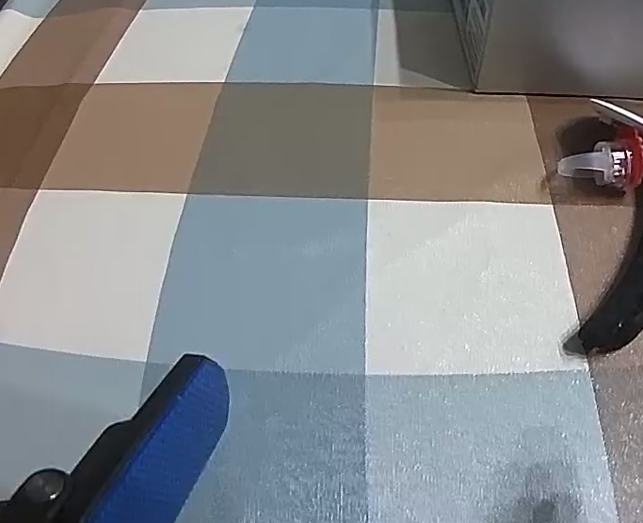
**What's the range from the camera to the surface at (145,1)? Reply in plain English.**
Maybe 0.282 m.

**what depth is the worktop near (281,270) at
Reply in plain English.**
0.179 m.

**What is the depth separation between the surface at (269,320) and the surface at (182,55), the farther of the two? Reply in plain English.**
0.079 m.

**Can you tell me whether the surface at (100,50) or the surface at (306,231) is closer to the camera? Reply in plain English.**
I'd say the surface at (306,231).

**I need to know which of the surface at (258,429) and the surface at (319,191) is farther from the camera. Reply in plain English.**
The farther one is the surface at (319,191).

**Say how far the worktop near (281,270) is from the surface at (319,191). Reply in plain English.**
approx 0.034 m

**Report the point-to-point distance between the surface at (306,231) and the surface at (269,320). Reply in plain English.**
I'd say 0.034 m.

